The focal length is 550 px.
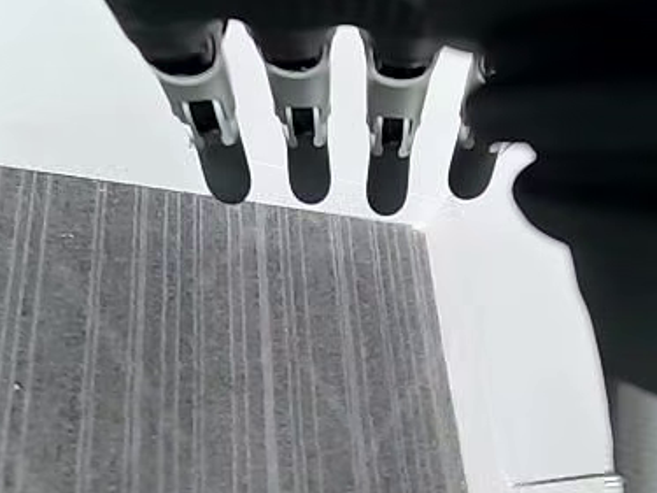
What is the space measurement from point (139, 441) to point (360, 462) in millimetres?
266

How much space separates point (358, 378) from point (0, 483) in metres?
0.410

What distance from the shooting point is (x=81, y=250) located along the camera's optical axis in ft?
2.327

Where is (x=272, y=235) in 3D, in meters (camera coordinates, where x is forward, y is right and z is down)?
(0.804, -0.078, -0.013)

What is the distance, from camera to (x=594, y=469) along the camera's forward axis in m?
0.507

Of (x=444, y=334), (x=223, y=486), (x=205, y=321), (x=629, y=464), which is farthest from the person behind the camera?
(x=444, y=334)

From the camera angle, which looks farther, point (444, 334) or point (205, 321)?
point (444, 334)

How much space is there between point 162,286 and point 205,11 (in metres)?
0.662

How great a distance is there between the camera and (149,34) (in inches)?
4.22

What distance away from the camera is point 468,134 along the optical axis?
0.135 metres

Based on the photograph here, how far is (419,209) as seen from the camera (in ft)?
2.843

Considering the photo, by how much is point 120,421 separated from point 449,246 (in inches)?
19.96

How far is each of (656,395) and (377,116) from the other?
0.112 m

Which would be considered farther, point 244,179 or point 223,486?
point 223,486

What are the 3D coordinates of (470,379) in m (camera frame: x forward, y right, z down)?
(0.736, 0.201, 0.188)

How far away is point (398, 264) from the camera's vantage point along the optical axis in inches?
33.68

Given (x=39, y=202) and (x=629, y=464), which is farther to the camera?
(x=39, y=202)

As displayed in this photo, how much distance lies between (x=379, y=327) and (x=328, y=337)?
82mm

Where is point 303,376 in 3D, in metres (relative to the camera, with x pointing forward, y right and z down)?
(0.716, -0.032, 0.173)

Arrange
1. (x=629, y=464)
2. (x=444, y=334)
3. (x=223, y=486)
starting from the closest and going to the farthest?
(x=629, y=464), (x=223, y=486), (x=444, y=334)

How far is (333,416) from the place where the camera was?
2.297 feet

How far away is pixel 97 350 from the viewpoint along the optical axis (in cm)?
65.6

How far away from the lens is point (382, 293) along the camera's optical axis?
0.818 metres
